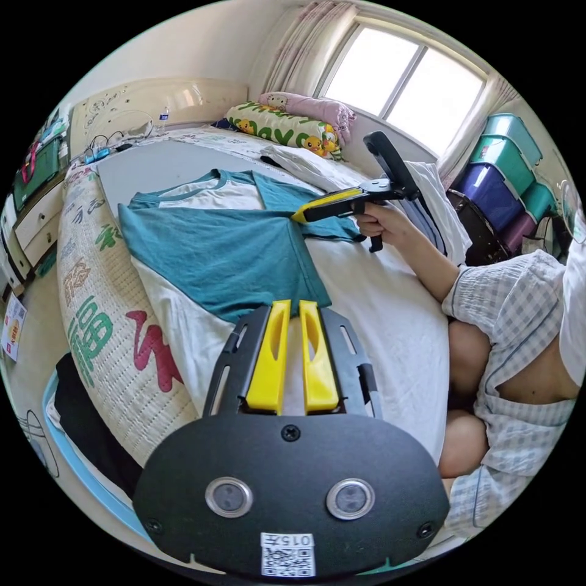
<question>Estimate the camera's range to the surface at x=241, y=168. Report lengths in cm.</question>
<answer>39.2 centimetres.</answer>
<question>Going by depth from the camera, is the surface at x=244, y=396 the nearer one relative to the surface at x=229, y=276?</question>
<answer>Yes.</answer>
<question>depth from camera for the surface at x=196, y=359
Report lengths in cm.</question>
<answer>12.7 centimetres.</answer>
